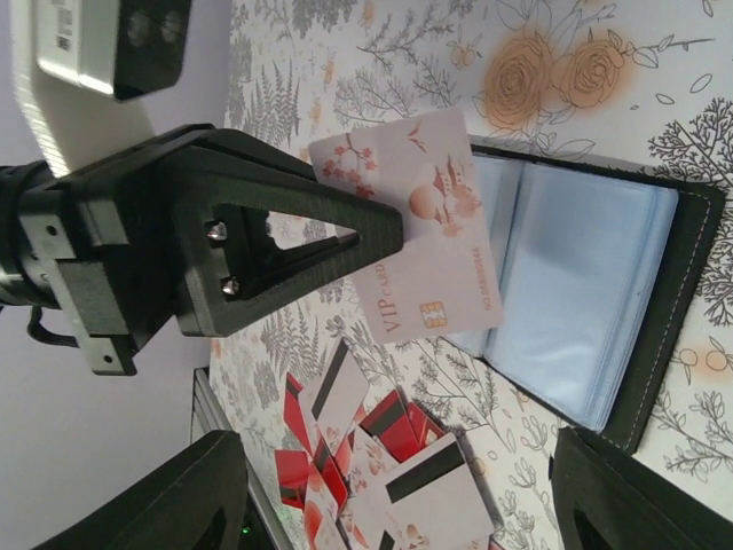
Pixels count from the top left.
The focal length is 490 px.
Q: Which has more distance from the camera: pixel (278, 343) or pixel (718, 215)?
(A) pixel (278, 343)
(B) pixel (718, 215)
A: (A) pixel (278, 343)
Q: Does pixel (174, 206) fall at a range of less than 4 inches from the camera?
(A) Yes
(B) No
A: (B) No
Q: how far away is pixel (617, 73) from the camera in this shot
(A) 21.1 inches
(B) 10.4 inches
(C) 14.8 inches
(D) 7.3 inches
A: (D) 7.3 inches
Q: What's the depth of pixel (58, 31) in this frame?
(A) 10.9 inches
(B) 5.4 inches
A: (B) 5.4 inches
Q: Guess how far pixel (458, 305) is from the lens.
(A) 10.8 inches
(B) 7.3 inches
A: (B) 7.3 inches
